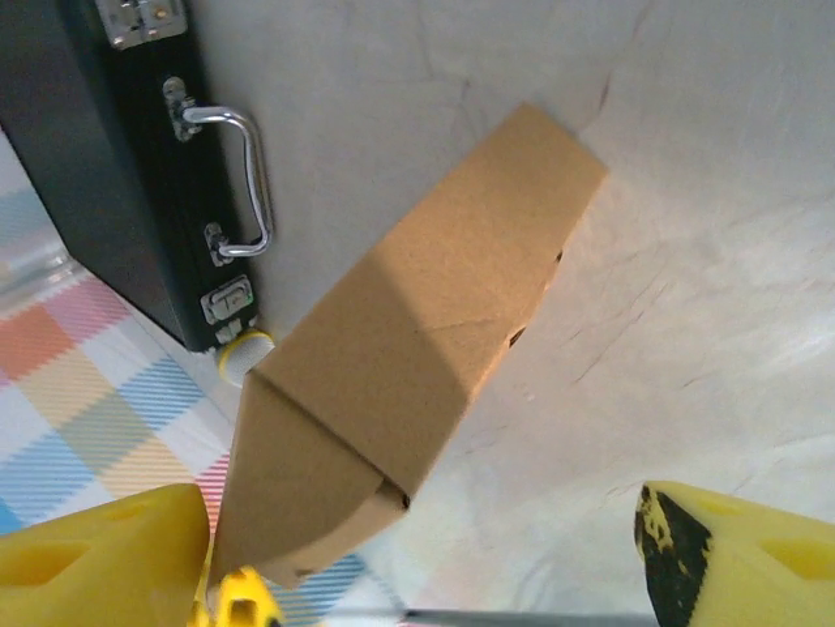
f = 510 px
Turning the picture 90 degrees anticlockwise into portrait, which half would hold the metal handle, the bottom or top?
bottom

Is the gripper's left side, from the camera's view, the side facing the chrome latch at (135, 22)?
yes

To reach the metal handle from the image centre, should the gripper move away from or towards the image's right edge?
away from

